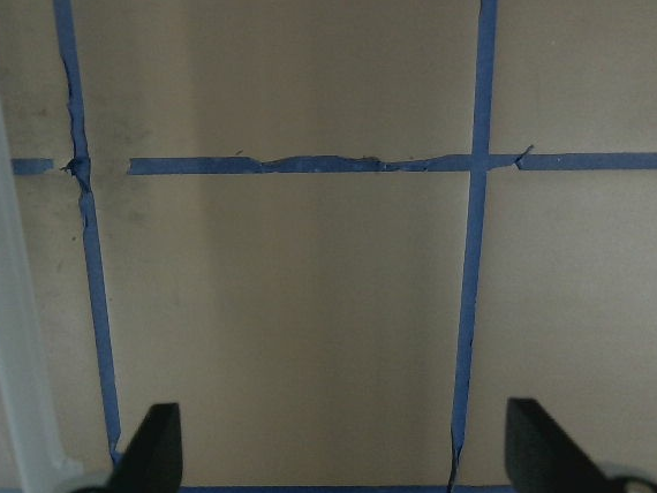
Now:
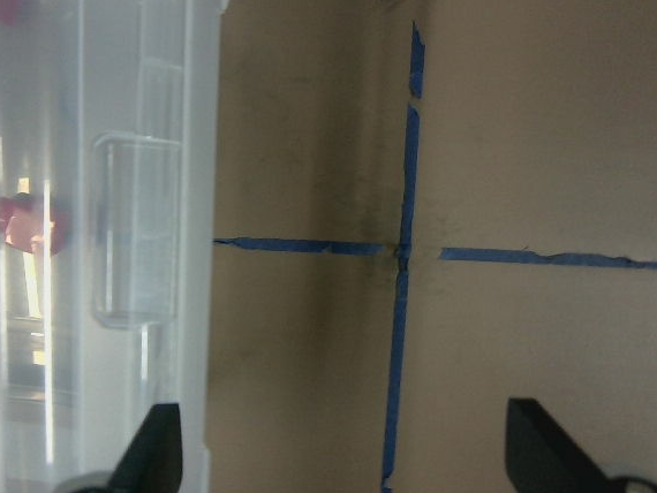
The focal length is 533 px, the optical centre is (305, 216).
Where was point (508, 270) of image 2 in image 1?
[222, 183]
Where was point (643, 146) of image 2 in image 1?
[383, 2]
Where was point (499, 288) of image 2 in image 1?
[214, 208]
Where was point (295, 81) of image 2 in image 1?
out of view
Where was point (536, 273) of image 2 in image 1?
[259, 185]
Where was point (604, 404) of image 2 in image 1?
[369, 345]
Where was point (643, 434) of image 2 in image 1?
[423, 379]
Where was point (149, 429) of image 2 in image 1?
on the gripper
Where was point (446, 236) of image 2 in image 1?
[133, 144]
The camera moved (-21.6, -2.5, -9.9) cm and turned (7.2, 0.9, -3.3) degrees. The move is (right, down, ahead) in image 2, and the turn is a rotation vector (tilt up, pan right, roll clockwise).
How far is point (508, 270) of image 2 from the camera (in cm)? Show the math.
Same point in image 1: (222, 183)
Lens distortion: small
With the camera's turn undone = (222, 183) rotated by (-7.2, -0.9, 3.3) degrees = (214, 245)
Shift in x = 214 - 508 = -294 px
Pixels from centre = 214 - 305 = -91 px
Depth = (focal length * move right - pixels from centre * move ahead) / shift = (533 * (-21.6) - (-91) * (-9.9)) / (-294) = (-11512.8 - 900.9) / (-294) = -12413.7 / (-294) = 42.2 cm
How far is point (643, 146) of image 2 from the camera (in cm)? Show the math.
Same point in image 1: (383, 2)
Lens distortion: small
With the camera's turn undone = (383, 2) rotated by (-7.2, -0.9, 3.3) degrees = (381, 81)
Shift in x = 381 - 643 = -262 px
Pixels from centre = 381 - 305 = 76 px
Depth = (focal length * move right - pixels from centre * move ahead) / shift = (533 * (-21.6) - 76 * (-9.9)) / (-262) = (-11512.8 - (-752.4)) / (-262) = -10760.4 / (-262) = 41.1 cm
